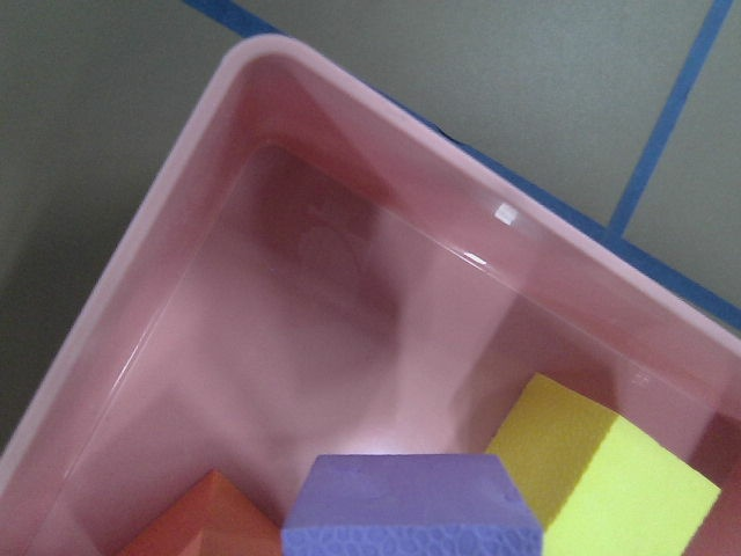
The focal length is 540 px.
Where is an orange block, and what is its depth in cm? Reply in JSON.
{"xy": [214, 520], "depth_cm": 20.4}
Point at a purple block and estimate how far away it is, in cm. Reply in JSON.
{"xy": [441, 504], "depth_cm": 12.4}
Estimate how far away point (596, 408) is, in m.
0.217
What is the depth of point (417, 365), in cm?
24.9
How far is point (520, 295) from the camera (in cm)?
25.5
